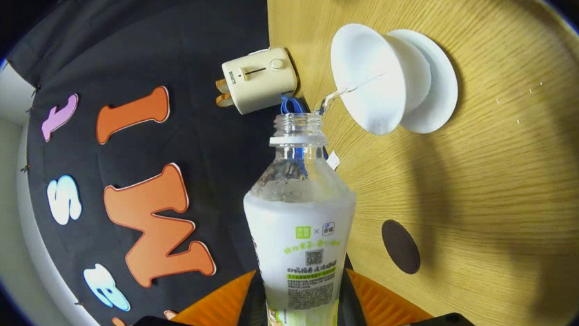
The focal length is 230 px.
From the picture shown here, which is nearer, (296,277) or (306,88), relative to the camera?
(296,277)

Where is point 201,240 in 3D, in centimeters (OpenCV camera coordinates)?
(-24.9, 23.9, 54.3)

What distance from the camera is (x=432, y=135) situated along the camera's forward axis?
0.512ft

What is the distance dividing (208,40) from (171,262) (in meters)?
0.741

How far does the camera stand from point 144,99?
0.593 metres

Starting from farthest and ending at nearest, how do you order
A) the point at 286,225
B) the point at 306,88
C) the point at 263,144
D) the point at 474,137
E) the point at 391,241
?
the point at 263,144
the point at 306,88
the point at 391,241
the point at 474,137
the point at 286,225

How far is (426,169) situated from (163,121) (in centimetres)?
67.8

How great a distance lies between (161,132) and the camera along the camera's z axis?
0.583 meters

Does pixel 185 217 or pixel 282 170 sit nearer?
pixel 282 170

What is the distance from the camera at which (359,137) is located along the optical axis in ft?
0.967

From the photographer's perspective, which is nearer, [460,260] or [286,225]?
[286,225]

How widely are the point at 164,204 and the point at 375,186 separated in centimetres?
55.3

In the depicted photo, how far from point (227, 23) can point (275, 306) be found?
72.5cm

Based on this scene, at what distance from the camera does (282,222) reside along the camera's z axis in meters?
0.088

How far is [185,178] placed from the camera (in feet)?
1.903

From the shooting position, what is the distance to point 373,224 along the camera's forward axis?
0.328 metres

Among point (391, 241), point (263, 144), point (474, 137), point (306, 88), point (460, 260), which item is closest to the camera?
point (474, 137)

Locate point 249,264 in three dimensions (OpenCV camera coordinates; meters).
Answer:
(-0.116, 0.318, 0.550)

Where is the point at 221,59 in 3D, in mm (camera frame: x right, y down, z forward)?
(-204, -354, 569)

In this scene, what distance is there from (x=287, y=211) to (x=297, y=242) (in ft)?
0.057

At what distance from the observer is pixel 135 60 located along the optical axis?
51.0 centimetres

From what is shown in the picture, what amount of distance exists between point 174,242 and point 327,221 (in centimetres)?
60.1

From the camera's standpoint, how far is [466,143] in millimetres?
120
